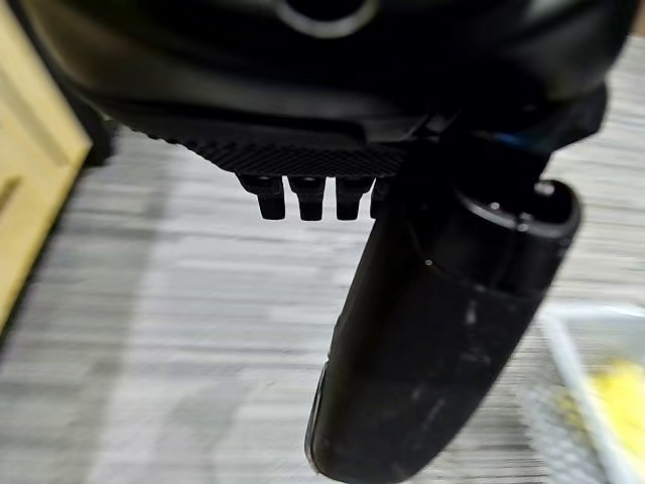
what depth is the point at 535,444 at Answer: The z-distance from the camera to the point at 535,444 is 60.0 cm.
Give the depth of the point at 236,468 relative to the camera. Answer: In camera coordinates, the point at 236,468 has a depth of 54.2 cm.
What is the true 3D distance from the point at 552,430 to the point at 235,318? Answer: The point at 552,430 and the point at 235,318 are 69.6 cm apart.
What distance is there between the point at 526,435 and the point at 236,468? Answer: The distance from the point at 526,435 to the point at 236,468 is 55.6 cm.
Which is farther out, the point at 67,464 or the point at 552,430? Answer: Of the two, the point at 67,464 and the point at 552,430, the farther is the point at 552,430.
